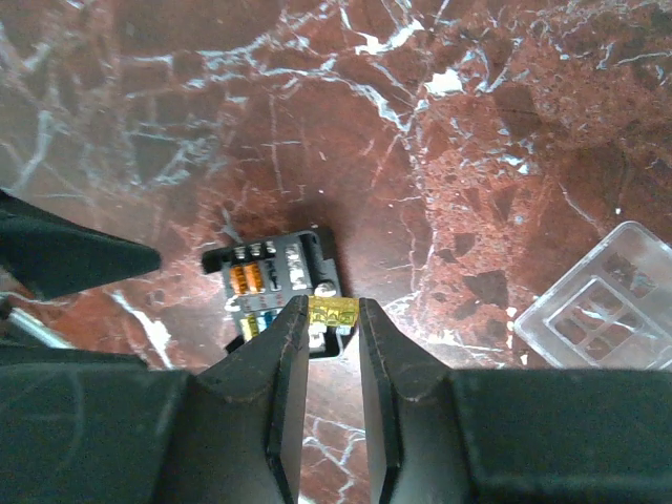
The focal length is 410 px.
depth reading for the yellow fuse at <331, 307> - 146 mm.
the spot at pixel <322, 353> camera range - 272 mm.
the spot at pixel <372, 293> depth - 283 mm.
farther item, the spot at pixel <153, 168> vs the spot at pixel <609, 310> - The spot at pixel <153, 168>.
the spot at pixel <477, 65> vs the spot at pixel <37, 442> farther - The spot at pixel <477, 65>.
